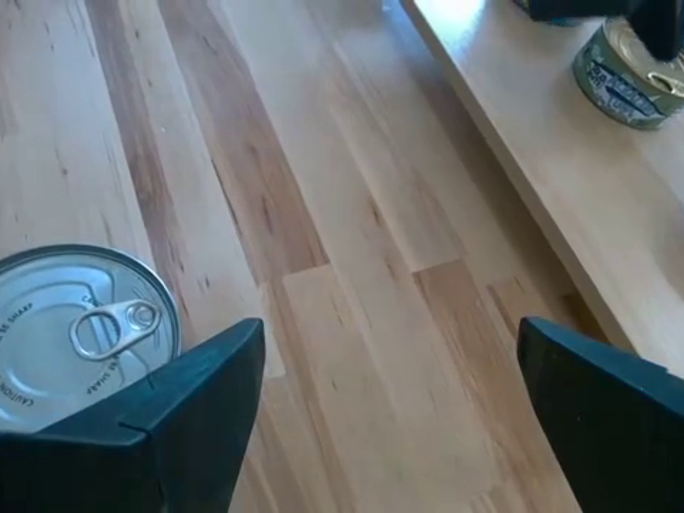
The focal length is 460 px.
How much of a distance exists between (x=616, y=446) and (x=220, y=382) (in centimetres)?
6.5

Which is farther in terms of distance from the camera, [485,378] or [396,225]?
[396,225]

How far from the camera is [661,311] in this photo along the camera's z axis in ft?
0.810

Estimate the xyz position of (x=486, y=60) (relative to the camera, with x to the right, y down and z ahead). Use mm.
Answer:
(99, -134, 313)

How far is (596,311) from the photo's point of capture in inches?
9.72

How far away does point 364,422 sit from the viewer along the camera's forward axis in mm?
222

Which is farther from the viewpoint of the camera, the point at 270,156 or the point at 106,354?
the point at 270,156

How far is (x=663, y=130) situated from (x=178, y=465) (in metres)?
0.388

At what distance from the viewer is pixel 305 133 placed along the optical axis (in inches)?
11.73

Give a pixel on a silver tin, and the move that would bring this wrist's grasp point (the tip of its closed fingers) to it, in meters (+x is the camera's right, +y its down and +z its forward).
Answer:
[33, 342], offset (-0.129, 0.013, 0.066)

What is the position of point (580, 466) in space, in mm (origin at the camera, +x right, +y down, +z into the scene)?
(43, 38, 82)

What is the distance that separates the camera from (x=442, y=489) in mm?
217

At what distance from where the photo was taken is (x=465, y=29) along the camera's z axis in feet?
1.062

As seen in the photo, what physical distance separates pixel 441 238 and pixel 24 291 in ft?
0.703

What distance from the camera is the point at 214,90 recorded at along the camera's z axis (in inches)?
11.58

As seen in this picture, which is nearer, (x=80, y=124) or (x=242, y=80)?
(x=80, y=124)

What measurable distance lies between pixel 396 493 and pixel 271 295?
112 millimetres

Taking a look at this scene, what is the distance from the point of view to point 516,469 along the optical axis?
0.231 meters
